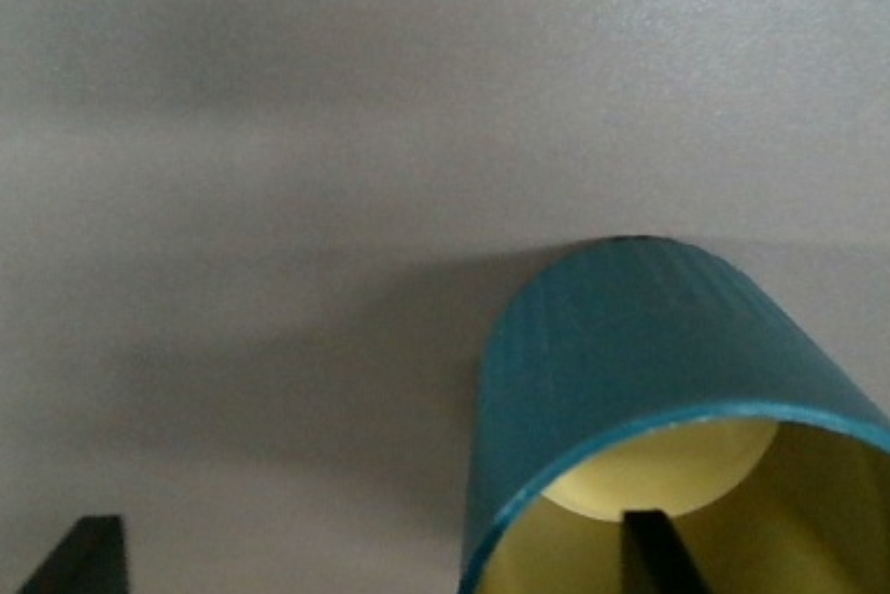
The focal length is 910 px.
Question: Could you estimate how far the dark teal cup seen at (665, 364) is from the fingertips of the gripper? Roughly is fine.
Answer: approximately 0.06 meters

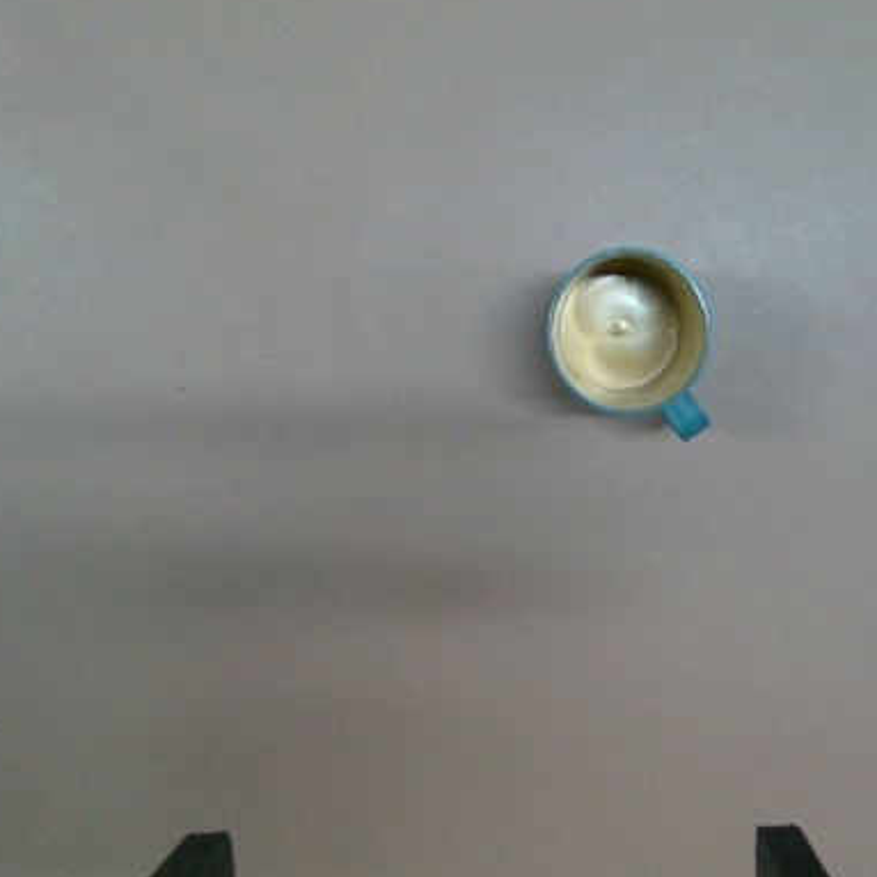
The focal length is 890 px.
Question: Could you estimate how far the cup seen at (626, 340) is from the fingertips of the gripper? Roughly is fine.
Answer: approximately 0.41 meters

